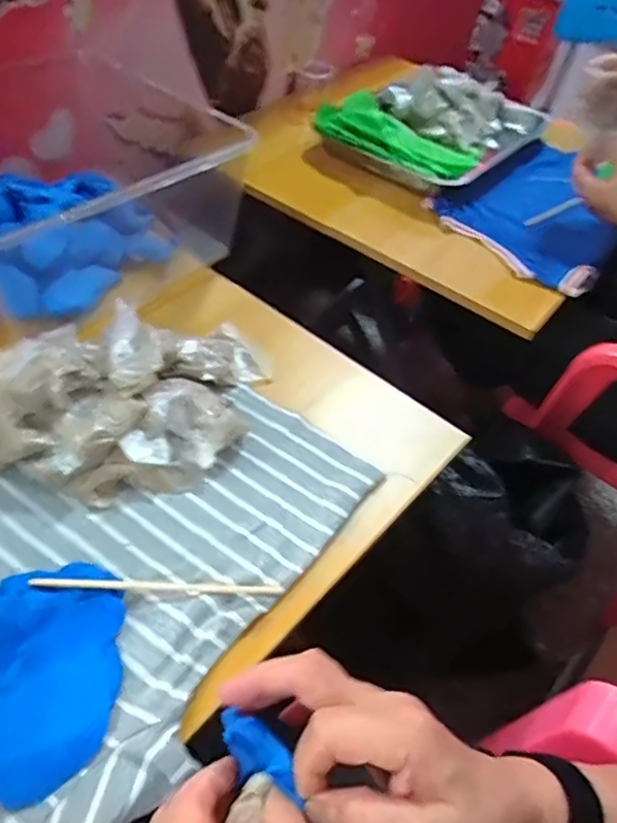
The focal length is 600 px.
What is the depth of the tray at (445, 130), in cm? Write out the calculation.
Endpoints: (314, 128), (548, 117)
Actual span ≈ 36.9 cm
Span in pixels = √((548 − 314)² + (128 − 117)²) = 234 px
Distance = focal length × actual span / span in pixels = 600 × 36.9 / 234 = 94.6 cm
